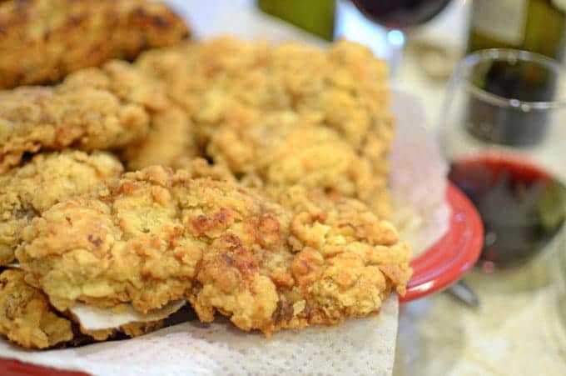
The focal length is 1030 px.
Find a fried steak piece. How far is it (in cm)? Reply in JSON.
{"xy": [216, 250], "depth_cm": 41.7}
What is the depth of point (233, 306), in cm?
40.6
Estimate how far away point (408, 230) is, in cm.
50.6
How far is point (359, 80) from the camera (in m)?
0.517
